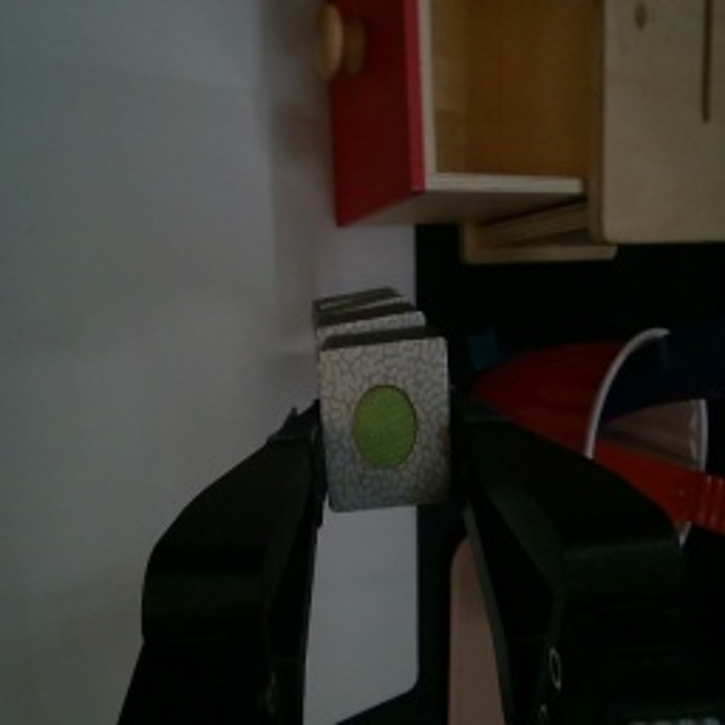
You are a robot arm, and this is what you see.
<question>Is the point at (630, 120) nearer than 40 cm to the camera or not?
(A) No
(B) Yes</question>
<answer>(B) Yes</answer>
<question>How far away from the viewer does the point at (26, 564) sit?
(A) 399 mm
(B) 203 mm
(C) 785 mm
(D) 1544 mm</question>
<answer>(B) 203 mm</answer>
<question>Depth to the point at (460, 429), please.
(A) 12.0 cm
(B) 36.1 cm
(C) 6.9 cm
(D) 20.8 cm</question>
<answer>(A) 12.0 cm</answer>
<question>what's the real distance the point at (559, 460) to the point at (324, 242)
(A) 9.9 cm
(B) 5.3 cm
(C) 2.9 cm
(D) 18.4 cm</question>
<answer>(D) 18.4 cm</answer>
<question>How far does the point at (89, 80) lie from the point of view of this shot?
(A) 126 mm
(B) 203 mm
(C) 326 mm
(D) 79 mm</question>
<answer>(B) 203 mm</answer>
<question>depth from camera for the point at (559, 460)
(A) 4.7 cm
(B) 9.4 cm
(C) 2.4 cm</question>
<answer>(B) 9.4 cm</answer>
